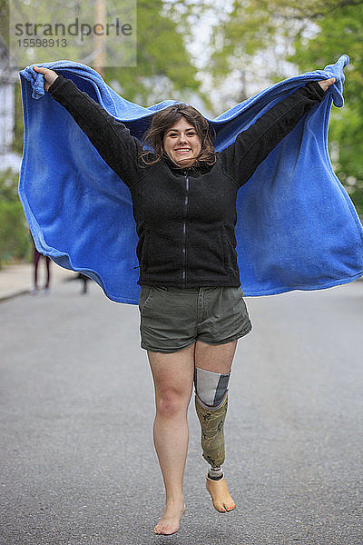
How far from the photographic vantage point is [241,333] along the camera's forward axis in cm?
359

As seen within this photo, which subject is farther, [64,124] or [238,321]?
[64,124]

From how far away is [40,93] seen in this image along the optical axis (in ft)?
12.2

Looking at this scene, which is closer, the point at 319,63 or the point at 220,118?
the point at 220,118

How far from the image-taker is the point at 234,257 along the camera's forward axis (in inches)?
141

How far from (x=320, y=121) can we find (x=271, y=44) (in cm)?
1568

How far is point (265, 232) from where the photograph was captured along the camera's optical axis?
13.6 ft

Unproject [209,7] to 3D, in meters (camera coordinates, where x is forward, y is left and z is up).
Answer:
(20.06, -0.69, 6.56)

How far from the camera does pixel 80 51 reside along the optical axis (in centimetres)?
2350

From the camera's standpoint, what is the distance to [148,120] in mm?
4035

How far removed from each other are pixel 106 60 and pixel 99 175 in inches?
924

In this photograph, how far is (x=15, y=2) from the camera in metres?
18.9

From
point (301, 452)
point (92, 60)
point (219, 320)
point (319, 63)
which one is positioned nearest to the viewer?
point (219, 320)

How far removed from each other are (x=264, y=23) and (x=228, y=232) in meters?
14.6

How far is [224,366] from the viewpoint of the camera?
3.56 m

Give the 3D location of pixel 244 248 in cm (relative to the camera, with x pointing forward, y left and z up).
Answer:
(420, -33, 12)

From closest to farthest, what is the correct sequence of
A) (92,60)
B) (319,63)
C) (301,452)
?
(301,452) < (319,63) < (92,60)

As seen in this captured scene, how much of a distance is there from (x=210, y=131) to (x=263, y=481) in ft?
6.40

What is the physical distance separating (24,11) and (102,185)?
17661 mm

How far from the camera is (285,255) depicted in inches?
161

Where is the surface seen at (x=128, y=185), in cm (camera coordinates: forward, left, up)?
(362, 24, 39)

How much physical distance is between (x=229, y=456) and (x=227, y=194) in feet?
6.93
